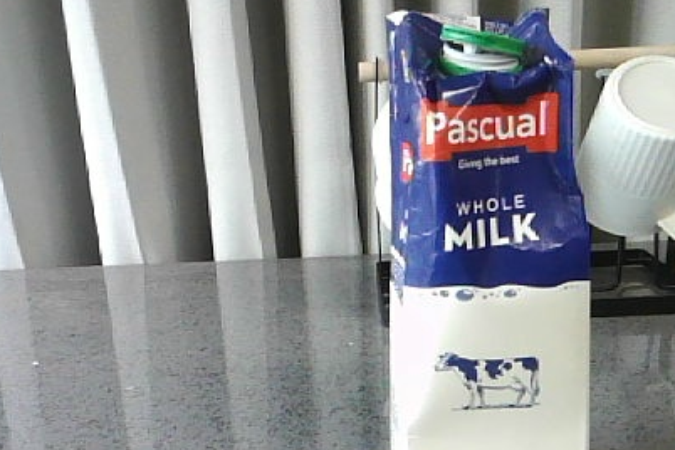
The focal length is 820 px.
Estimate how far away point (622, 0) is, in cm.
74.2
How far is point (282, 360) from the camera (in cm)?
53.2
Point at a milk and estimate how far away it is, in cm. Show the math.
Pixel: (489, 279)
Edges: (392, 276), (588, 269)
Size in pixels = √((588 - 392)² + (276 - 269)²) = 196 px
True size ≈ 7.1 cm
Depth = focal length × true size / size in pixels = 820 × 7.1 / 196 = 29.7 cm
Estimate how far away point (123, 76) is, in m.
0.729
